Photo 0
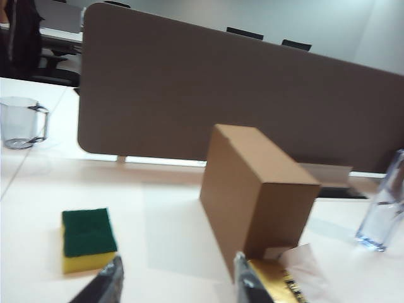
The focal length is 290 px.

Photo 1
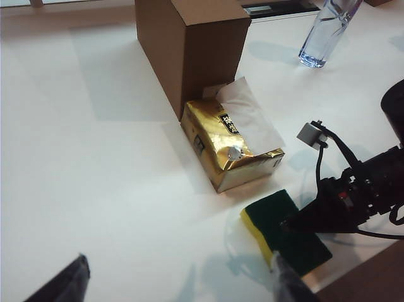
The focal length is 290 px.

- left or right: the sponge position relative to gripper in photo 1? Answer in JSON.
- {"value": "right"}
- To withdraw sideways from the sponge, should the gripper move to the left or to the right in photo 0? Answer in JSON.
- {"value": "right"}
